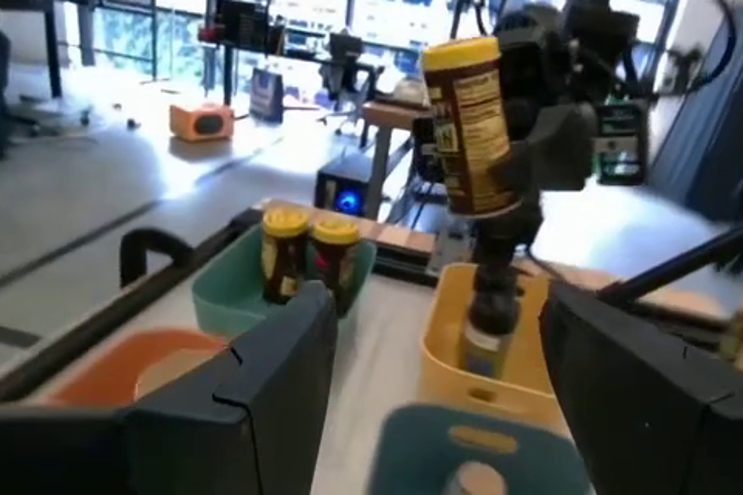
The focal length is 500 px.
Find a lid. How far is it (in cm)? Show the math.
Pixel: (284, 221)
Opposite edges: (263, 222), (307, 222)
Apparent size = 307 - 263 = 44 px
Real size ~ 4.7 cm
Depth = focal length * real size / apparent size = 500 * 4.7 / 44 = 53.4 cm
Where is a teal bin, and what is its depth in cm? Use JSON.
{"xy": [232, 319], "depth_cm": 42.4}
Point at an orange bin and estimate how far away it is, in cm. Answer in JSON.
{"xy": [101, 387], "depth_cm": 34.9}
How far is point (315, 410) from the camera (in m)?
0.086
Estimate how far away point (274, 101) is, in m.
4.354
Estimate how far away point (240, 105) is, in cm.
441.6
